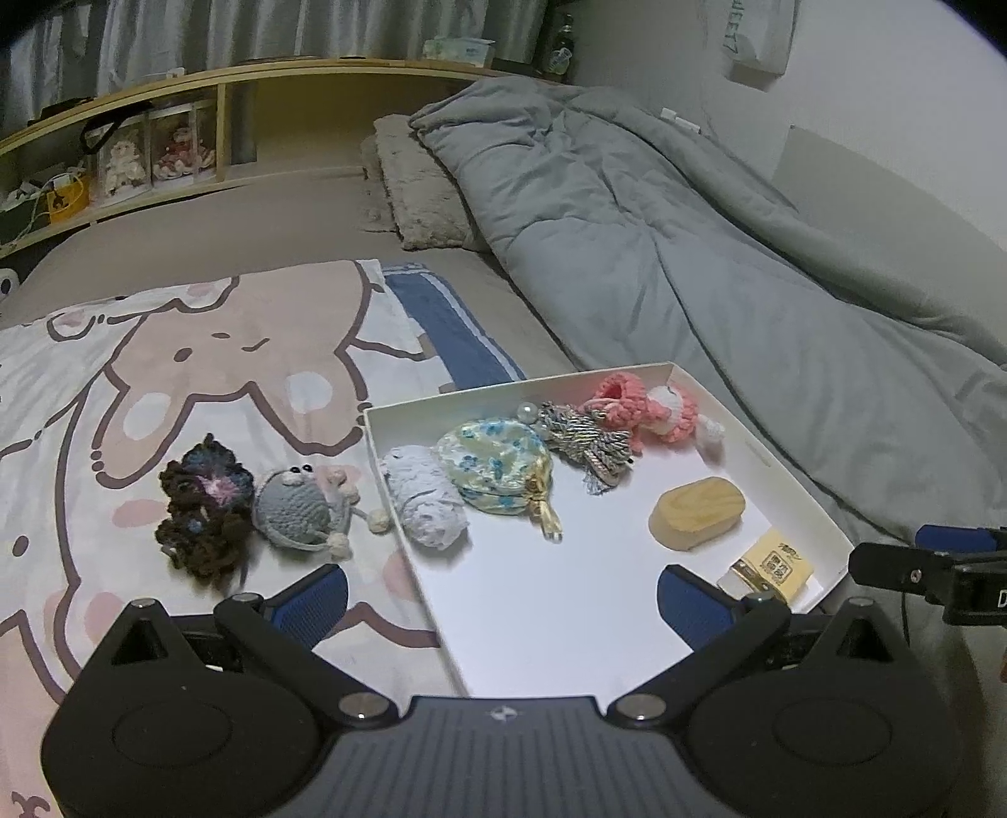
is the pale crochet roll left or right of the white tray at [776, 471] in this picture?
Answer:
left
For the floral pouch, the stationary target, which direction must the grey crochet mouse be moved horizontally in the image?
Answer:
right
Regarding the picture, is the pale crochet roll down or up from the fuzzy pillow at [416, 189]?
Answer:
down
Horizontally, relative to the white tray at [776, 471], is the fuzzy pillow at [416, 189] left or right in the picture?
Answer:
left
